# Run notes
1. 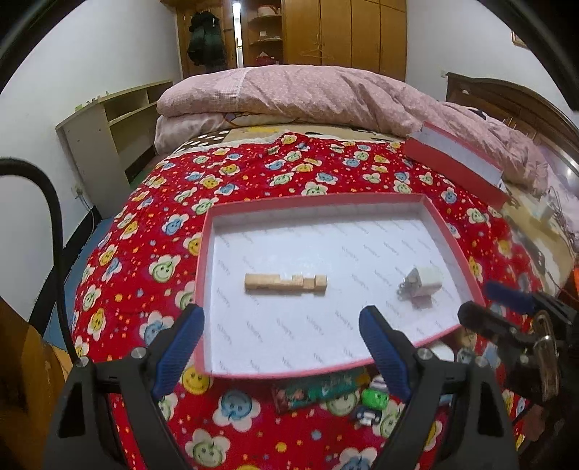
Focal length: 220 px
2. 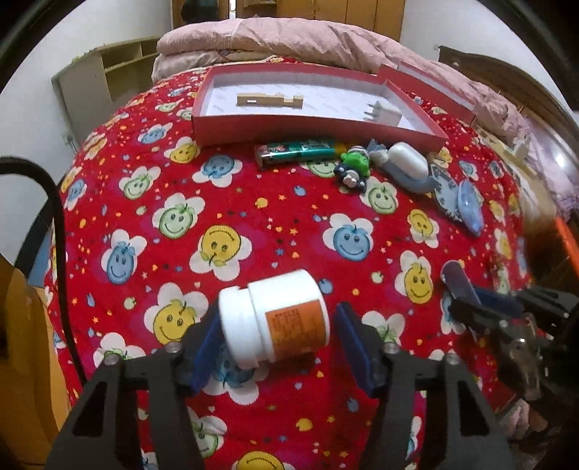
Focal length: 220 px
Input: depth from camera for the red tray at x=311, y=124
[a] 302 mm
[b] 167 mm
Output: [b] 167 mm
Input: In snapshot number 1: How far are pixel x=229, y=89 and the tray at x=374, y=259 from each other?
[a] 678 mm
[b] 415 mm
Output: [a] 678 mm
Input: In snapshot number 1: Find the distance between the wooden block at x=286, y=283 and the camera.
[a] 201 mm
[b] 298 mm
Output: [a] 201 mm
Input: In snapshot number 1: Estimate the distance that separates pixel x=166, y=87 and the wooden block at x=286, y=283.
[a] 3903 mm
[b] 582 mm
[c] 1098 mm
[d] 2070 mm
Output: [d] 2070 mm
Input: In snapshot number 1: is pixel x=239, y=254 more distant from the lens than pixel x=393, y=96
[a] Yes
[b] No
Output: [b] No
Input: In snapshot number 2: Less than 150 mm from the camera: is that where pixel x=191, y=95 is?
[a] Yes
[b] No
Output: [b] No
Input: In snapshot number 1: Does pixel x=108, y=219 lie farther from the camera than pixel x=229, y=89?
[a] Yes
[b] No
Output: [a] Yes
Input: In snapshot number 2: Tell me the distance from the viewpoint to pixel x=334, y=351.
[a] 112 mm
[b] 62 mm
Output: [a] 112 mm
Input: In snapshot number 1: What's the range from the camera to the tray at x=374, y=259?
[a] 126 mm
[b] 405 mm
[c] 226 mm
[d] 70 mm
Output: [c] 226 mm
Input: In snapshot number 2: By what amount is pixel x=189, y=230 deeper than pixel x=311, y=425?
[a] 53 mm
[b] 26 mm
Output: [a] 53 mm
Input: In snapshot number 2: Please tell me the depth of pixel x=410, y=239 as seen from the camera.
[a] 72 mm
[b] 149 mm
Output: [b] 149 mm
